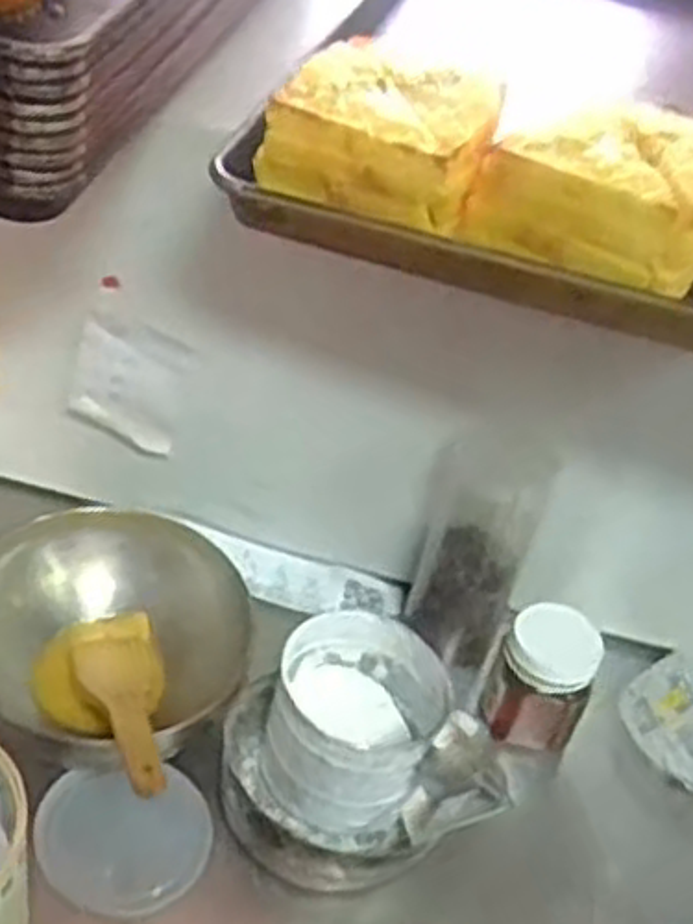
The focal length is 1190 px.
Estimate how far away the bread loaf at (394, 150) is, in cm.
66.9
